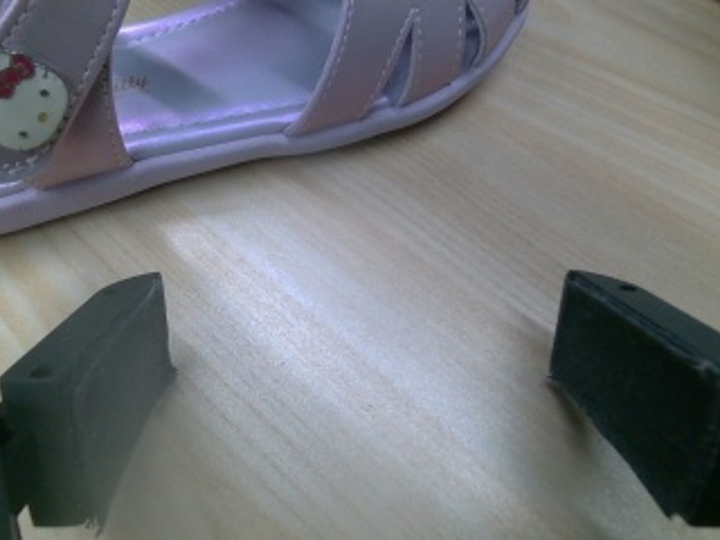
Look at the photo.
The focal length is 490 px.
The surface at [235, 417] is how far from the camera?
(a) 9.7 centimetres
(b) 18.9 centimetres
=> (a) 9.7 centimetres
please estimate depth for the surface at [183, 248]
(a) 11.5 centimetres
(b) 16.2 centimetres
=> (a) 11.5 centimetres
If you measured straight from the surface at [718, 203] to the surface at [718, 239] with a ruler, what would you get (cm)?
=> 1.1 centimetres
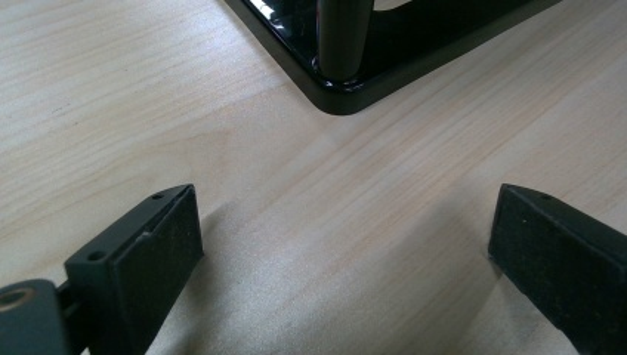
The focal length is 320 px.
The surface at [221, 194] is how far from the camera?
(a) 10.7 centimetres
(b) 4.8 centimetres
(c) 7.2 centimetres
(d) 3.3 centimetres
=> (a) 10.7 centimetres
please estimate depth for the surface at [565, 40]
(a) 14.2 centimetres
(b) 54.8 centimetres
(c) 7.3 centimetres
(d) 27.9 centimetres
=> (a) 14.2 centimetres
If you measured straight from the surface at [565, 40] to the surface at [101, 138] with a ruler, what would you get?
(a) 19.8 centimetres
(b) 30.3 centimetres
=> (a) 19.8 centimetres
